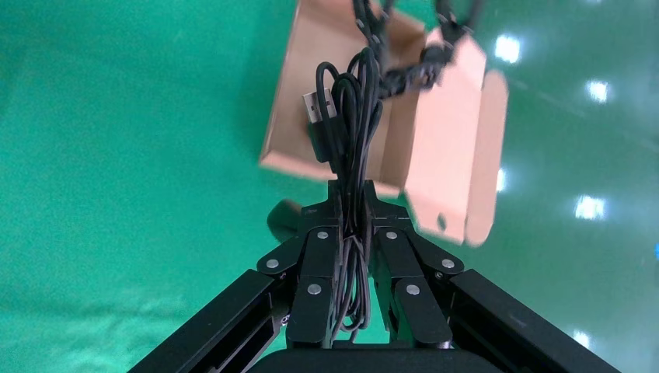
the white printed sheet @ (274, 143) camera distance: no white printed sheet visible
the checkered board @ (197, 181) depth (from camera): no checkered board in view
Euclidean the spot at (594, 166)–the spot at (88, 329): 88.5 cm
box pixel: (446, 132)
